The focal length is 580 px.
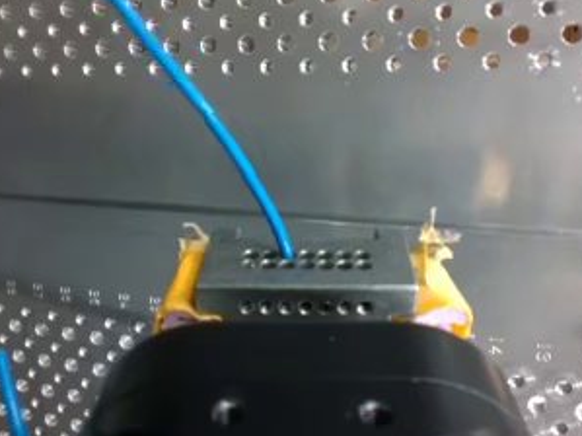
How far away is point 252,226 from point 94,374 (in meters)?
0.142

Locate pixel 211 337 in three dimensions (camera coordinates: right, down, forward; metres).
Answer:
(-0.012, 0.017, 0.085)

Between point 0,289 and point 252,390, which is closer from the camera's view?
point 252,390

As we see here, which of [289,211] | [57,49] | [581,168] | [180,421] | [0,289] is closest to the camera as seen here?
[180,421]

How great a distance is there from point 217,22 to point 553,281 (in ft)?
0.633

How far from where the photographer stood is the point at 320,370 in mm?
78

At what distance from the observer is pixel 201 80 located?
0.944ft

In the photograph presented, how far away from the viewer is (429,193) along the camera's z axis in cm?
26.0

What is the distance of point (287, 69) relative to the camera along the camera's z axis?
0.892 feet

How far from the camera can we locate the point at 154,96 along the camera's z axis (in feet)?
0.980

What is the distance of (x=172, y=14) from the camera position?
286 mm

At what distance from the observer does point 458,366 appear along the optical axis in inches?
3.14

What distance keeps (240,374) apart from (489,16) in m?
0.210

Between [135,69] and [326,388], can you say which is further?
[135,69]

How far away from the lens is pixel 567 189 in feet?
0.789

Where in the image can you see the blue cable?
(215, 125)

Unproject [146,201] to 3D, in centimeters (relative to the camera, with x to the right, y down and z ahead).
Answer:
(-7.7, -0.9, 31.3)

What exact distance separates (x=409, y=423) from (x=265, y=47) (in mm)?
230

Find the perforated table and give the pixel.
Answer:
[524,113]

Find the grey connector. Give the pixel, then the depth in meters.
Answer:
(302, 285), 0.111 meters
